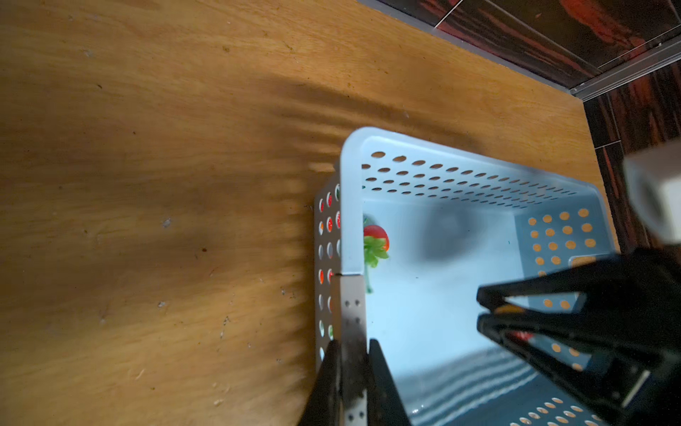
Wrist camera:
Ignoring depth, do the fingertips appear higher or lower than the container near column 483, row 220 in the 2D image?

lower

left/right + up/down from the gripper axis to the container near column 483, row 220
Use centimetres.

right: 16.0 centimetres and down: 4.3 centimetres

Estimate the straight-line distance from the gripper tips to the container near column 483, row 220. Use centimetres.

24.4 centimetres

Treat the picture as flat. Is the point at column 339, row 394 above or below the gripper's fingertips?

below

